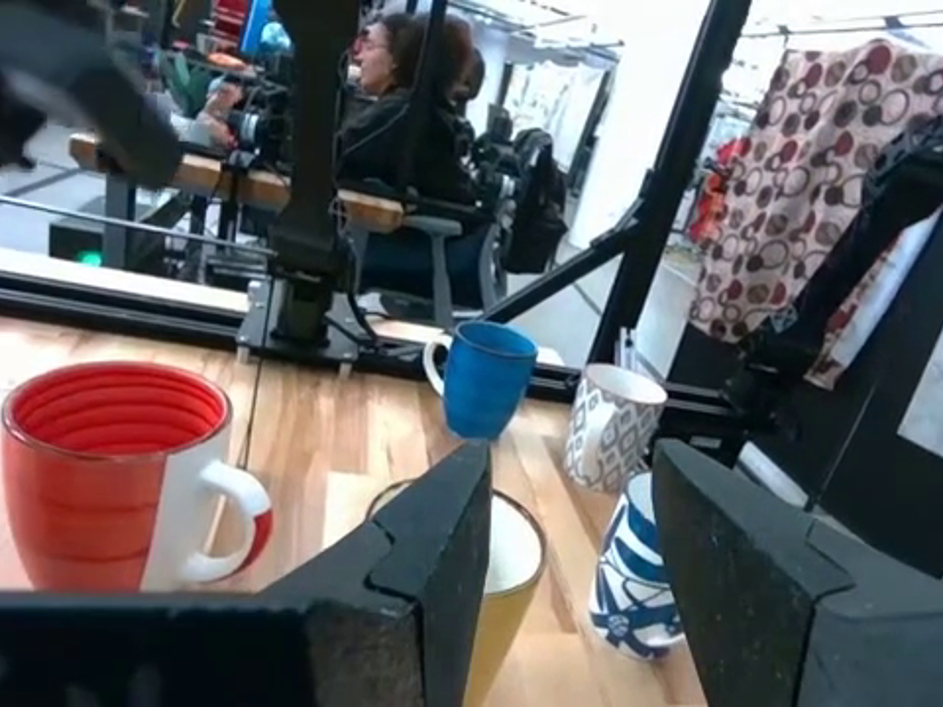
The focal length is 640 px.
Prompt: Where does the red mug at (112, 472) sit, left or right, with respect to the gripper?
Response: Left, I think.

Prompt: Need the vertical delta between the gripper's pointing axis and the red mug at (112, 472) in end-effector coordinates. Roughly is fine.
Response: Target offset 72 mm down.

